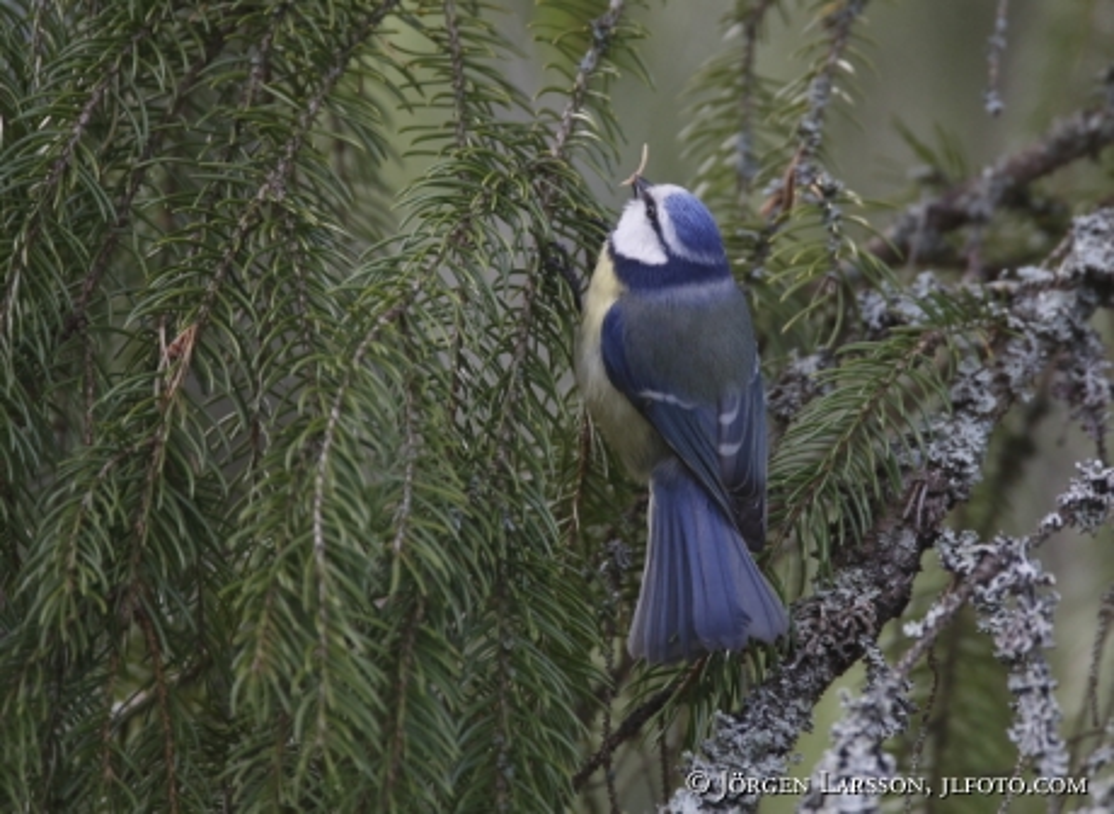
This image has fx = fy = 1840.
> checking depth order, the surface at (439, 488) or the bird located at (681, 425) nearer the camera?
That would be the surface at (439, 488).
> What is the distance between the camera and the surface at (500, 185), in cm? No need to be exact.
I'd say 35 cm.
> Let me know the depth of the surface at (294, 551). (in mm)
289 mm, roughly.
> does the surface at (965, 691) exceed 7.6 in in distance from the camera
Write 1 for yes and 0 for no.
1
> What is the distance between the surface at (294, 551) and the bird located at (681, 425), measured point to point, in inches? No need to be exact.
They're about 6 in apart.
